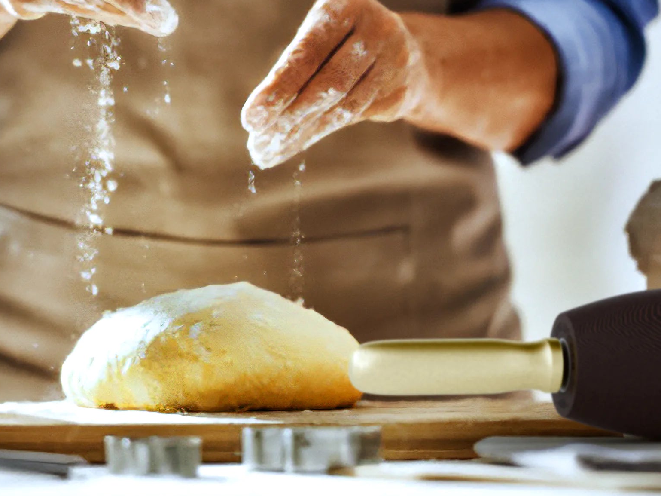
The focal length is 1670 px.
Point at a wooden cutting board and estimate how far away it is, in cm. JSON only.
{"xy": [223, 429], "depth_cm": 106.5}
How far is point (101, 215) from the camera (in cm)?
142.5
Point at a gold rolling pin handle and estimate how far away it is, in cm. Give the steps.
Position in the image: (458, 365)
Edges: (351, 368), (563, 364)
Apparent span = sqrt((563 - 351)**2 + (368 - 364)**2) = 212 px
True span ~ 11.9 cm
Distance = focal length * true span / apparent span = 1670 * 11.9 / 212 = 93.7 cm
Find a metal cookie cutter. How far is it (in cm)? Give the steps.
Position in the image: (309, 448)
Edges: (241, 450), (379, 445)
Apparent span = sqrt((379 - 241)**2 + (450 - 445)**2) = 138 px
True span ~ 7.9 cm
Distance = focal length * true span / apparent span = 1670 * 7.9 / 138 = 95.6 cm
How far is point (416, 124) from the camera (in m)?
1.475
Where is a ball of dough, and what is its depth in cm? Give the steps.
Position in the image: (213, 354)
Edges: (65, 358), (356, 348)
Apparent span = sqrt((356 - 65)**2 + (358 - 348)**2) = 291 px
True span ~ 20.6 cm
Distance = focal length * true span / apparent span = 1670 * 20.6 / 291 = 118.2 cm
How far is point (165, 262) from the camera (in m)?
1.424
